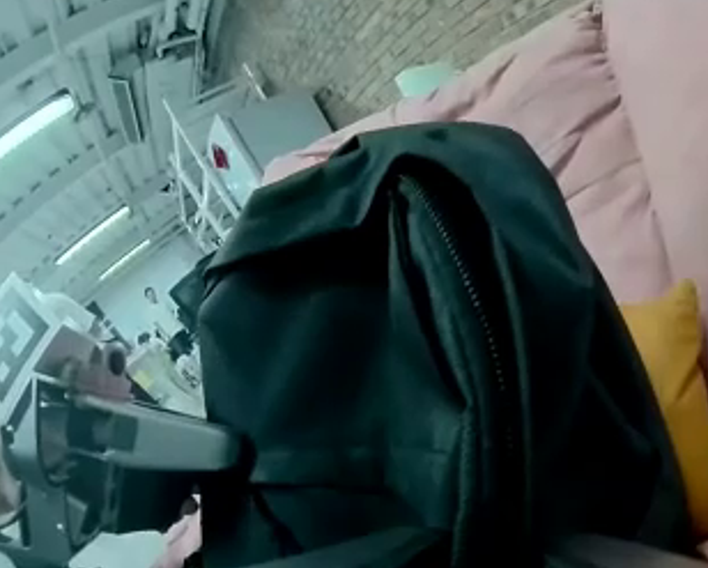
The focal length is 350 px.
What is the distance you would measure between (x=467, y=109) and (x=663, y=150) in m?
0.20

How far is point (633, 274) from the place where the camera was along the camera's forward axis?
0.24 metres

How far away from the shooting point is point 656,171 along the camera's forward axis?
219 mm

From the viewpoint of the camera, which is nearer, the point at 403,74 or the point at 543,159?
the point at 543,159

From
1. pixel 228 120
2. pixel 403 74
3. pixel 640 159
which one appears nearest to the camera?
pixel 640 159

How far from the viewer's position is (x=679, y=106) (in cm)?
18.4

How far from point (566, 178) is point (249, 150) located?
183.5 centimetres

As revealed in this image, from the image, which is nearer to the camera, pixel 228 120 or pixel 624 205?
pixel 624 205

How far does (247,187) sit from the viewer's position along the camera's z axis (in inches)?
80.16

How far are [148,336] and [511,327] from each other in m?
5.80

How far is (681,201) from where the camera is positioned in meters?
0.19

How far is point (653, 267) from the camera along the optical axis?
0.23 metres

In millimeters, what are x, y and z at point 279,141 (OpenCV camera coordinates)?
(-421, -765, 1946)

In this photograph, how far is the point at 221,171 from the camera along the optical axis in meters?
2.17

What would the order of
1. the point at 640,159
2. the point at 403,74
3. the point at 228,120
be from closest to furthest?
the point at 640,159 < the point at 403,74 < the point at 228,120

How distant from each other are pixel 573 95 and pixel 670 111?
0.10 meters

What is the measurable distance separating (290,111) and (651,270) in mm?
2099

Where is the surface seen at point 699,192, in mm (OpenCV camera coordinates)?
(235, -81, 169)

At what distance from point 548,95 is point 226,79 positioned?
3233mm

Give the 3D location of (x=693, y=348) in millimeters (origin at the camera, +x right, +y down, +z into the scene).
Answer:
(222, 34, 156)

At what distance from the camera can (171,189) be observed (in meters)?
4.38

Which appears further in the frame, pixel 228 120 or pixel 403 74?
pixel 228 120

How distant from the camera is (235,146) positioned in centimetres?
184.9
